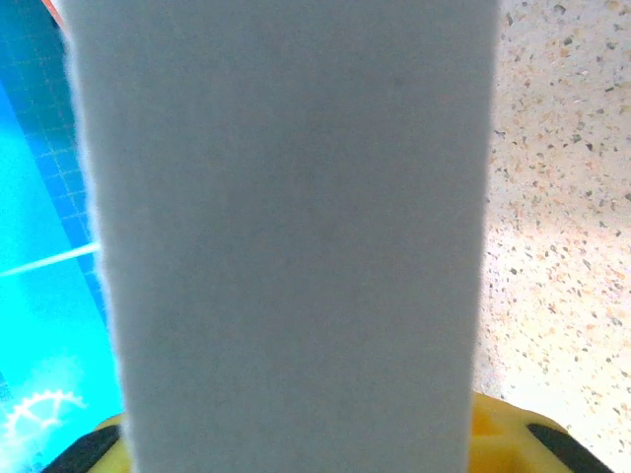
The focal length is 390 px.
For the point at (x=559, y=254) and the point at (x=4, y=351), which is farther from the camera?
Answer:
the point at (x=4, y=351)
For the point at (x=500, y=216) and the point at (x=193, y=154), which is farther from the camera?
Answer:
the point at (x=500, y=216)
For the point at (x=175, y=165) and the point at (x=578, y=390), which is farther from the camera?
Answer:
the point at (x=578, y=390)
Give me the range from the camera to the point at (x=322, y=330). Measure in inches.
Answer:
approximately 2 inches
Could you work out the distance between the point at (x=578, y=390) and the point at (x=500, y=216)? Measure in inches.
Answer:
approximately 3 inches
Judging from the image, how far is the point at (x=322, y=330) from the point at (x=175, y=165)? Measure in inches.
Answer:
approximately 1 inch
